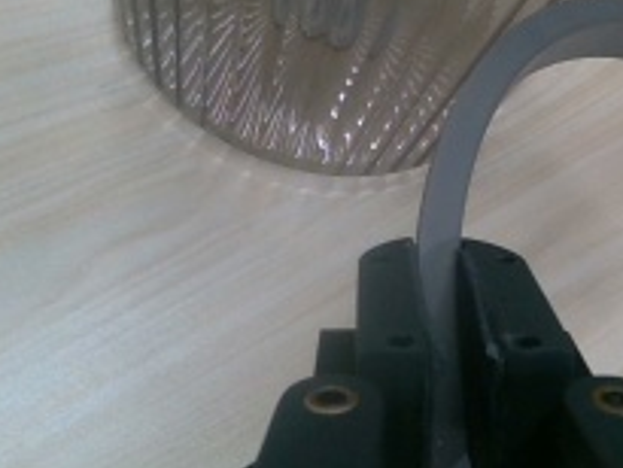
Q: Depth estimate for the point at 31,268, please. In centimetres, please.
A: 21.7 cm or so.
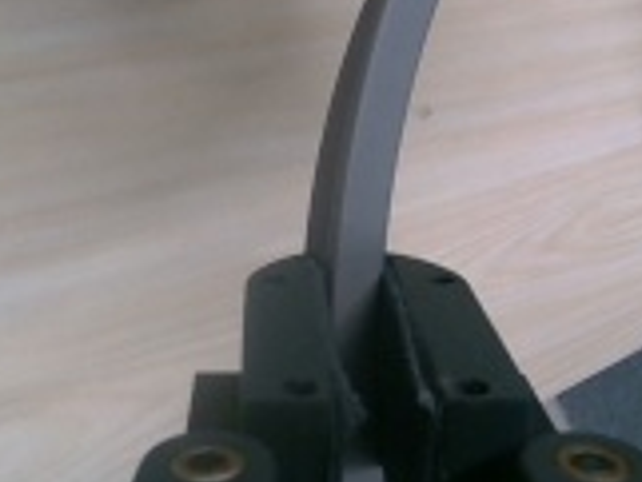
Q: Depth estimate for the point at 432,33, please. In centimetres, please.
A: 41.8 cm or so.
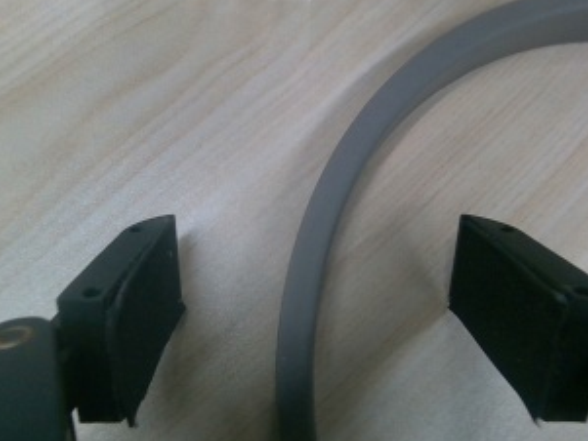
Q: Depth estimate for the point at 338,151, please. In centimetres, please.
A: 11.7 cm or so.
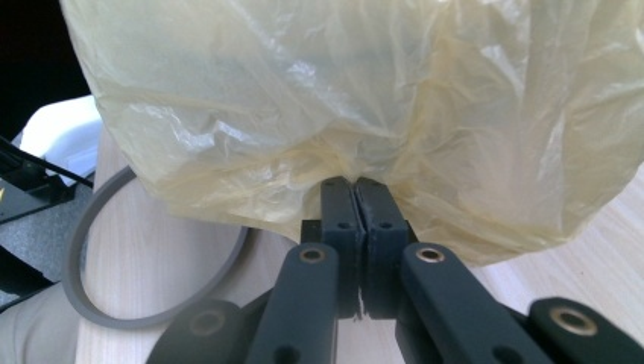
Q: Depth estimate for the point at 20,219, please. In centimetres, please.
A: 134.6 cm or so.
